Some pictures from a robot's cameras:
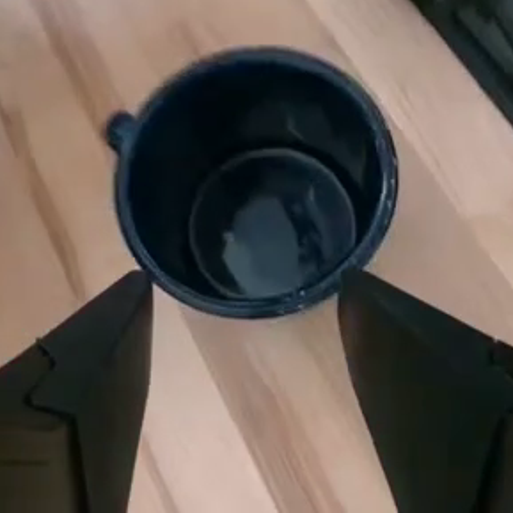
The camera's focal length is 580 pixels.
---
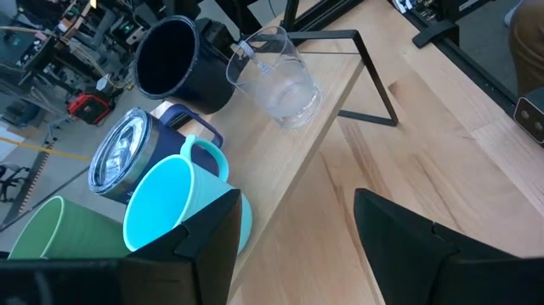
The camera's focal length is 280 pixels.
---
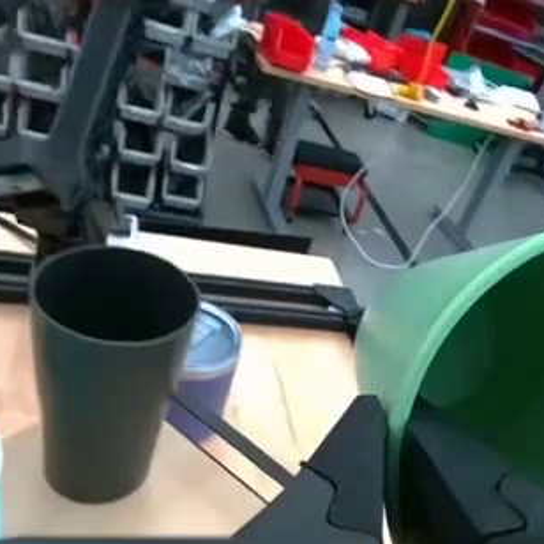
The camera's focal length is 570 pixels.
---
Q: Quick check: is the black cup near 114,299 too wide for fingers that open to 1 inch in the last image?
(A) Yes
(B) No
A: A
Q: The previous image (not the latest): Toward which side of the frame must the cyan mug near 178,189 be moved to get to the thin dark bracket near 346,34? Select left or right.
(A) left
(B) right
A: B
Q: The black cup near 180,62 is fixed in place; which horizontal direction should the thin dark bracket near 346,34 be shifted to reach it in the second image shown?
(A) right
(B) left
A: B
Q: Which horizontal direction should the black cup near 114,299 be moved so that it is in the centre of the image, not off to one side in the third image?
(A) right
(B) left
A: A
